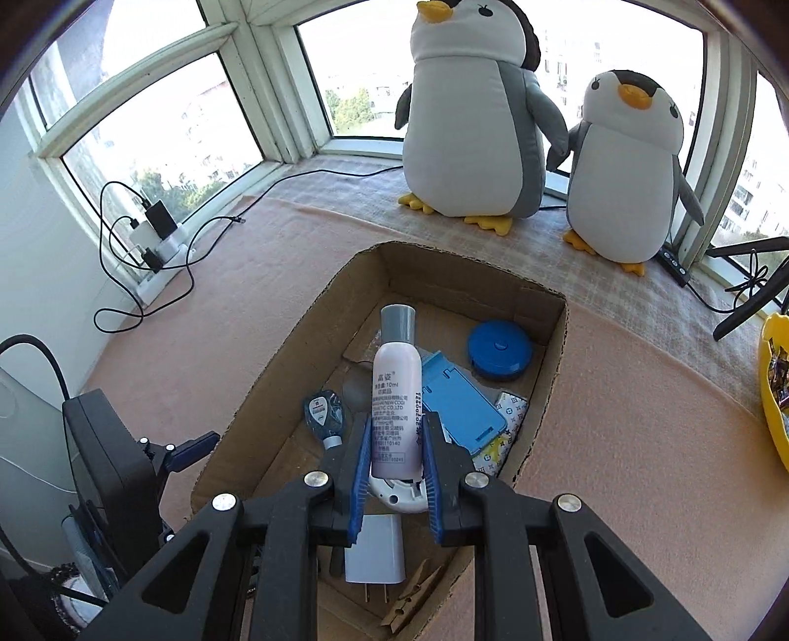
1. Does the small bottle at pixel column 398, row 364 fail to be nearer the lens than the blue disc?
No
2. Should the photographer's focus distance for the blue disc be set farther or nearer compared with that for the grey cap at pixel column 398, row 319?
Farther
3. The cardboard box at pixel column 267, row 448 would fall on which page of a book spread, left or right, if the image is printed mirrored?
Right
